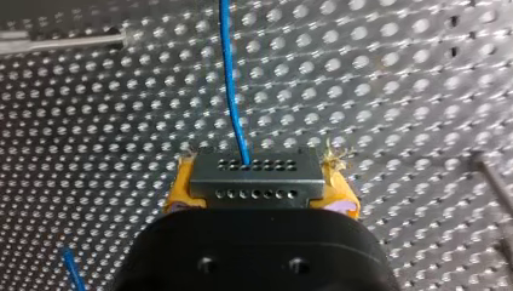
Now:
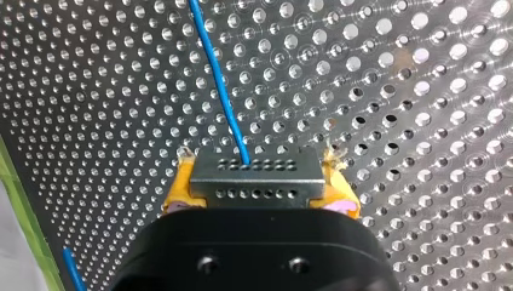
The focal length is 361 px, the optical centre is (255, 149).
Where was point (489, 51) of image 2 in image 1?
hidden
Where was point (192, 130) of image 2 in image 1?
[99, 246]
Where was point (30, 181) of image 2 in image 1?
out of view
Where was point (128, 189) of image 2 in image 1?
[50, 282]
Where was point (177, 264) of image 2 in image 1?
on the gripper
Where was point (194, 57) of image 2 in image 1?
[99, 200]
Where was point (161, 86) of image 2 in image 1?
[75, 215]
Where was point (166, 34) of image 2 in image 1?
[79, 183]
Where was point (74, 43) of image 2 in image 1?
[9, 177]
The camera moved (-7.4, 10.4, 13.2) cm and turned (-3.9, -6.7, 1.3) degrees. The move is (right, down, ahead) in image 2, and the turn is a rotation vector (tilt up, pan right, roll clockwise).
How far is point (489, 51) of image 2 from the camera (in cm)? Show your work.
In image 1: hidden, so can't triangulate
Estimated depth ≈ 20.5 cm
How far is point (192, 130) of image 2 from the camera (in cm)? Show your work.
In image 1: (99, 246)
Lens distortion: small
With the camera's turn undone = (99, 246) rotated by (3.9, 6.7, -1.3) degrees = (151, 219)
Parallax in y = 219 - 130 = 89 px
Pixels from centre = 219 - 149 = 70 px
Depth = (focal length * move down - pixels from centre * move ahead) / parallax = (361 * 10.4 - 70 * 13.2) / 89 = (3754.4 - 924) / 89 = 2830.4 / 89 = 31.8 cm
